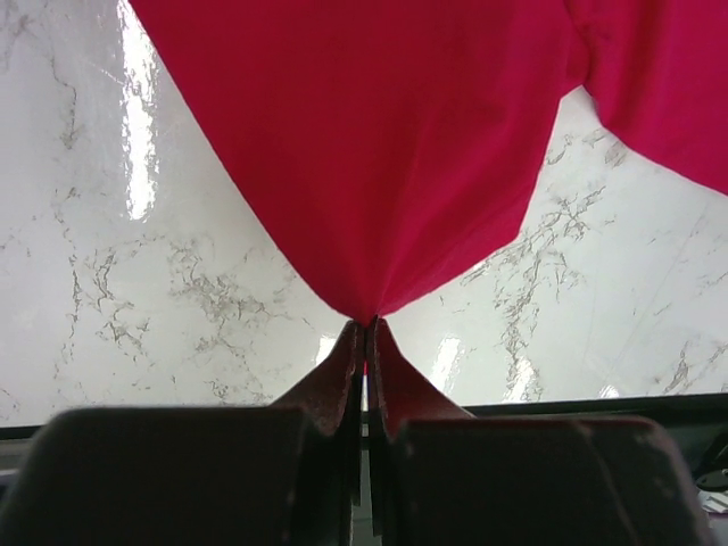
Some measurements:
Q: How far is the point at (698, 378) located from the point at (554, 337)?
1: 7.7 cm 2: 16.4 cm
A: 2
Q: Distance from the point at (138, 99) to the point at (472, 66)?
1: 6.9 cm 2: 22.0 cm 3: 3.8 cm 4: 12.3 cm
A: 4
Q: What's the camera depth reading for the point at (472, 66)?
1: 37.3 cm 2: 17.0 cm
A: 2
